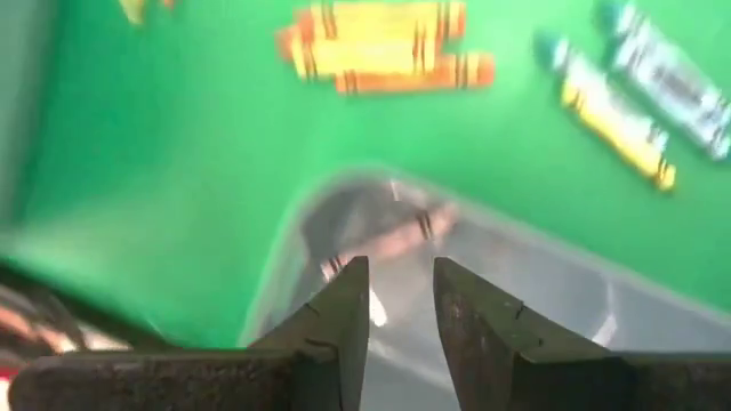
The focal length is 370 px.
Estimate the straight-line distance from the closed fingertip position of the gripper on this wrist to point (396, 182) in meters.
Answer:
0.124

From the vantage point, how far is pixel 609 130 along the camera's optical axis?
199mm

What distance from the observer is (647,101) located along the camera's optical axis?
7.73 inches

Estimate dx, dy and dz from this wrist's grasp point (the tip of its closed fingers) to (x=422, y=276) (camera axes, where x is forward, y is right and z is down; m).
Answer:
(0.131, 0.025, 0.025)

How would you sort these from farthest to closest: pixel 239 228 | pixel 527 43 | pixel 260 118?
1. pixel 239 228
2. pixel 260 118
3. pixel 527 43

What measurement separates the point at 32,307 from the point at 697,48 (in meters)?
0.449

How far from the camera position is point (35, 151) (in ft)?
0.827

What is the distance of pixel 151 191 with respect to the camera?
0.249 m

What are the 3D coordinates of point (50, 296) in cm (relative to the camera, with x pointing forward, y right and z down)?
(27.2, -23.6, 6.5)

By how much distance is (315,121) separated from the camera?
0.225m

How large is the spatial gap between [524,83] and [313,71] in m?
0.120

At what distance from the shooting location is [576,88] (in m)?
0.197

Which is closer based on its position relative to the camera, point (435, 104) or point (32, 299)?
point (435, 104)

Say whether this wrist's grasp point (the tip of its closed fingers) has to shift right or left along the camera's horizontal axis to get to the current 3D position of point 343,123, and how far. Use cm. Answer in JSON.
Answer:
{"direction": "left", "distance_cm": 2.5}

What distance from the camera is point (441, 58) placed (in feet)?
0.677

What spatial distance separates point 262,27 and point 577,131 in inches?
7.50

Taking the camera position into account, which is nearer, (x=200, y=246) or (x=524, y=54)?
(x=524, y=54)

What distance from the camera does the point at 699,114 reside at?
7.60 inches

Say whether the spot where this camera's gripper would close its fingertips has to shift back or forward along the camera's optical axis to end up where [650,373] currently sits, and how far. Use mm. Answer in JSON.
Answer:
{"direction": "back", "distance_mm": 74}

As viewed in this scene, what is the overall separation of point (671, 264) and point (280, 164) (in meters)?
0.246

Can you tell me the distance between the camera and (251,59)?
22.0cm

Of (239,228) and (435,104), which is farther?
(239,228)

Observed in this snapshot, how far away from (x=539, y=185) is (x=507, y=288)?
68mm

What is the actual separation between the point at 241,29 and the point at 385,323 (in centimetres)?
20.6

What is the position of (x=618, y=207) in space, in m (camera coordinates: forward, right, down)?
(0.215, 0.147, -0.001)

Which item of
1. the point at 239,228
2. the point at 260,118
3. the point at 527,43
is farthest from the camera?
the point at 239,228

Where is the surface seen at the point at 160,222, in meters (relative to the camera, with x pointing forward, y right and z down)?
(0.254, -0.144, 0.009)
